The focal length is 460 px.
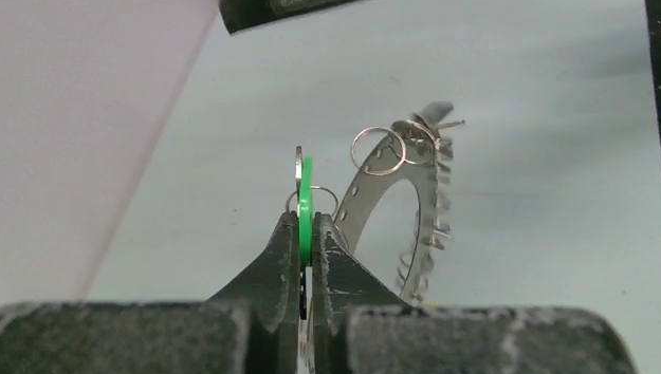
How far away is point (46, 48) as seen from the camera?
2.016 feet

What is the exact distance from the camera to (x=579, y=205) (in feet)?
1.40

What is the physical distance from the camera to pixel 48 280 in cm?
62.3

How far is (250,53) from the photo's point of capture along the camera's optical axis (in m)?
0.78

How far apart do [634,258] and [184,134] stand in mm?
632

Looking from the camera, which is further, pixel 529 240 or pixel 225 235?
pixel 225 235

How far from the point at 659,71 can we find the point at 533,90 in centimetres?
11.5

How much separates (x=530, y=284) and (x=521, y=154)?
0.448 ft

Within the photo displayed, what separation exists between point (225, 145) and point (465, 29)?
0.38 meters

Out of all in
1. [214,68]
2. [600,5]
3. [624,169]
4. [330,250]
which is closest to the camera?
[330,250]

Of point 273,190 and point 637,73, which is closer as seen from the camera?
point 637,73

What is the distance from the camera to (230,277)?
1.848ft

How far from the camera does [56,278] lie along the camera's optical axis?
0.63 metres

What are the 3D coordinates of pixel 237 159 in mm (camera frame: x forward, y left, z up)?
(663, 137, 41)

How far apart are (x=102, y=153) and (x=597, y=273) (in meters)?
0.66

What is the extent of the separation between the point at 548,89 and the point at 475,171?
0.12m

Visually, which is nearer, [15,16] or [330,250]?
[330,250]

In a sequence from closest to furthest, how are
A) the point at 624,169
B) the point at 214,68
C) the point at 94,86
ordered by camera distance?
the point at 624,169 < the point at 94,86 < the point at 214,68

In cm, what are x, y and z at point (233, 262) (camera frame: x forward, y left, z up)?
(57.2, 12.3, -9.4)

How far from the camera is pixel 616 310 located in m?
0.38

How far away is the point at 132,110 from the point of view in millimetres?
740

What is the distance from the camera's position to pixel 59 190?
24.98 inches

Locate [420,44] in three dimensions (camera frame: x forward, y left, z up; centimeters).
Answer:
(61.0, -12.1, 19.2)
